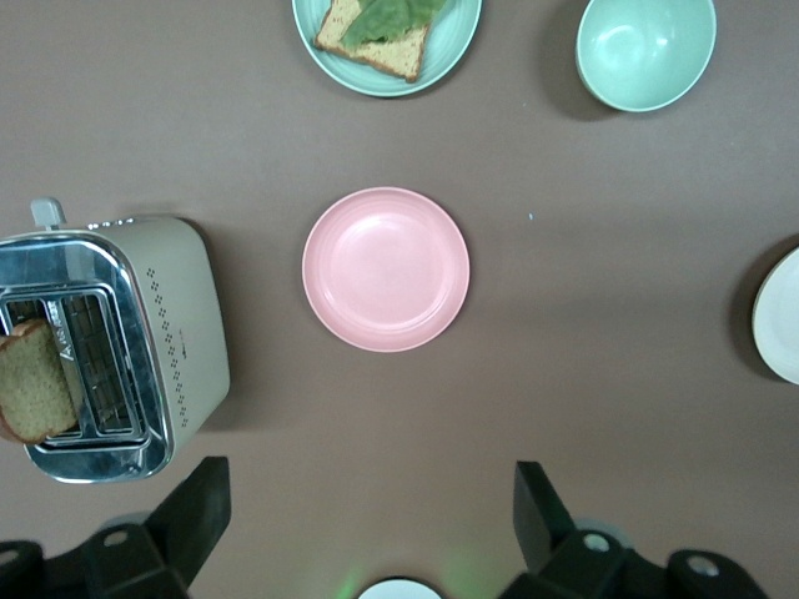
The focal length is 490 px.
Could you say whether the pink plate at [387, 256] or the toaster at [122, 290] is closer to the end effector tips?
the toaster
